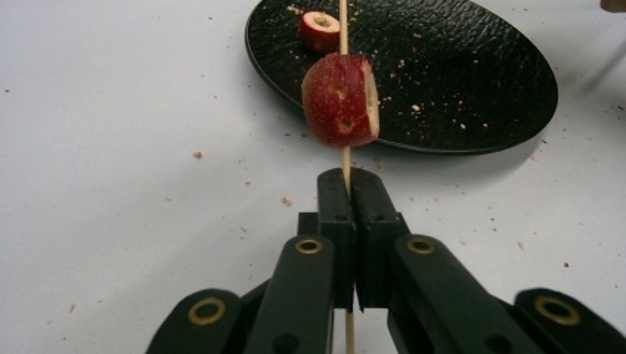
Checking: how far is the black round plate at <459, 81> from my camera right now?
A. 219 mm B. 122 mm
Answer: A
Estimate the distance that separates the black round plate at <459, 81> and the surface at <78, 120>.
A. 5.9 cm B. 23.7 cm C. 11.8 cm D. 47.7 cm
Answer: B
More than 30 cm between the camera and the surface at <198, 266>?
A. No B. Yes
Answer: A
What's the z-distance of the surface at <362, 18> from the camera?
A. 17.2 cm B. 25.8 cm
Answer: B
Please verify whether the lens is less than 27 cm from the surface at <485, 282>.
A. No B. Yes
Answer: B
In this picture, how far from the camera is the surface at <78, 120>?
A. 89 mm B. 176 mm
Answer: B
